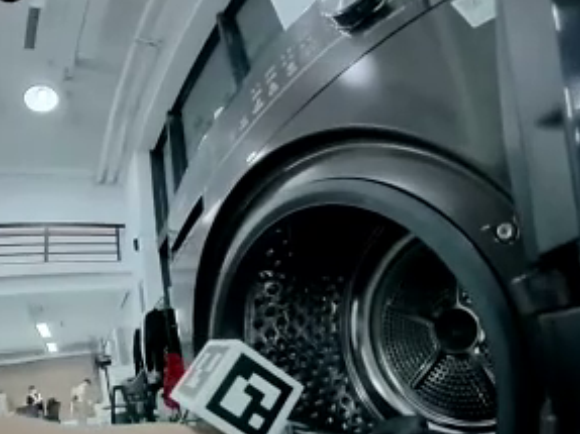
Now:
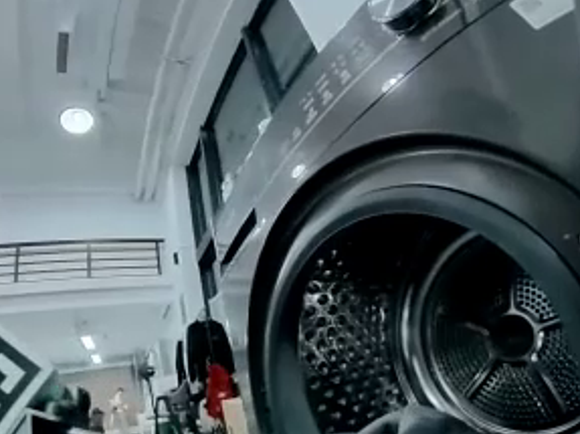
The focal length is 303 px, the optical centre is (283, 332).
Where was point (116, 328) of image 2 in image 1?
[72, 315]
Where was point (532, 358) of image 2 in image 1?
[475, 351]
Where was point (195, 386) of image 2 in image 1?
[152, 376]
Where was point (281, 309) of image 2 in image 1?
[225, 299]
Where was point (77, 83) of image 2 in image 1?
[44, 61]
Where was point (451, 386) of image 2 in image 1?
[398, 376]
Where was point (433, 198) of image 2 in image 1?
[361, 191]
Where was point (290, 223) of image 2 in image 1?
[233, 212]
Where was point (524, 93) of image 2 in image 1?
[453, 90]
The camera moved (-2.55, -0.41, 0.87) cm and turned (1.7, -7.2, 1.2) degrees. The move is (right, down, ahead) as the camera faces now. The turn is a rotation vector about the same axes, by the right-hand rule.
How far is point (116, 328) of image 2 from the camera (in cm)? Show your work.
Match in image 1: (72, 315)
Lens distortion: too large to triangulate
Estimated depth ≈ 513.4 cm
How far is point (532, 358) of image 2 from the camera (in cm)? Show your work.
Match in image 1: (475, 351)
Lens distortion: too large to triangulate
Estimated depth ≈ 50.5 cm
